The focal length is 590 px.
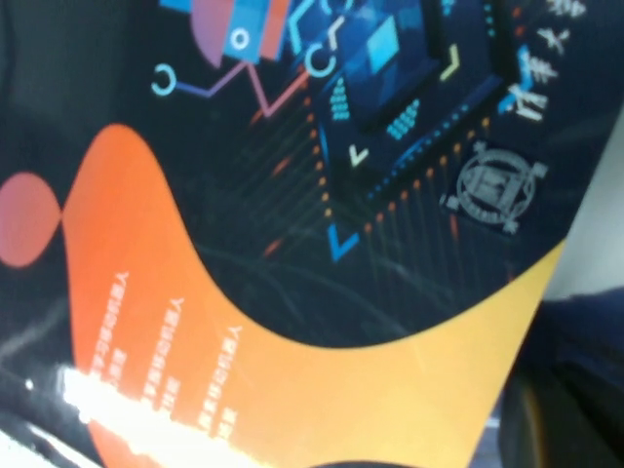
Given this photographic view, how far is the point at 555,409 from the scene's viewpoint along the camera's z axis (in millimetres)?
94

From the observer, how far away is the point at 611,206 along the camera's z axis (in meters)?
0.117

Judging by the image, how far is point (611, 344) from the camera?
0.120 meters

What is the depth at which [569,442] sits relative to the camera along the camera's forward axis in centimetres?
8.5

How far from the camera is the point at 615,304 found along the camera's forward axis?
0.389 ft

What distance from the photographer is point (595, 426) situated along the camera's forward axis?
9.0cm

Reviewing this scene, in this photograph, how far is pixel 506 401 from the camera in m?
0.117

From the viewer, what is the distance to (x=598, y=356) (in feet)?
0.397
